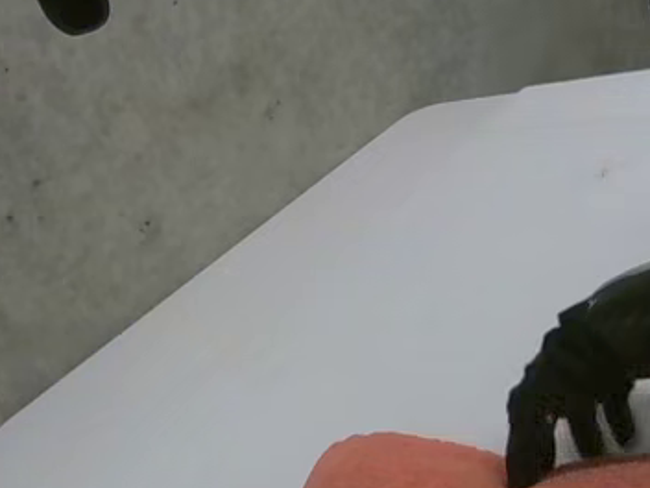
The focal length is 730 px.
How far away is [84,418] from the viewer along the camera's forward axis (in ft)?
1.97

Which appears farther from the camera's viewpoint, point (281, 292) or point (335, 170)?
point (335, 170)

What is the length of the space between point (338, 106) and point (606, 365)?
665 mm

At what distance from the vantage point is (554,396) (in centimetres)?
31.9

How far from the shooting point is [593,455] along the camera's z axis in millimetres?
325

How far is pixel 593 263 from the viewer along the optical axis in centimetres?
48.7

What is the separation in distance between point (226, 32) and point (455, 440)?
56.4cm

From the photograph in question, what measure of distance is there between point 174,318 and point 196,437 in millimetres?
214

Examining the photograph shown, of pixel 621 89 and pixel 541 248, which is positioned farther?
pixel 621 89

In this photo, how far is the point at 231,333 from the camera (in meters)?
0.63

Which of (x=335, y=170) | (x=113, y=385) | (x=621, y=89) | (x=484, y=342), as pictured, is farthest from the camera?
(x=335, y=170)

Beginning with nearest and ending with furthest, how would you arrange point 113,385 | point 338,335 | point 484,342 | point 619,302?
point 619,302
point 484,342
point 338,335
point 113,385

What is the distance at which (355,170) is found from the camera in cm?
88.0

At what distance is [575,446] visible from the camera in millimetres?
334

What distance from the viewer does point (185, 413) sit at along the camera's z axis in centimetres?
53.9

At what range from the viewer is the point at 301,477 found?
0.42 metres

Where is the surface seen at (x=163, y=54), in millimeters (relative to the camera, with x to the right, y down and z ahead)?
(-168, -199, 754)

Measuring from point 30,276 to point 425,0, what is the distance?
0.67 m

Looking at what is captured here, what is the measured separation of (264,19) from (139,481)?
1.797ft

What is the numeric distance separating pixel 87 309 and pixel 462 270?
1.223 feet

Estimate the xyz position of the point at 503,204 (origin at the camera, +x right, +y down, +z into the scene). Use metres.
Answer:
(0.155, -0.035, 0.622)

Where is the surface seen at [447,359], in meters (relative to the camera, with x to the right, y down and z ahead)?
(0.078, 0.072, 0.461)

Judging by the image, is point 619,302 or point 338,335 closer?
point 619,302
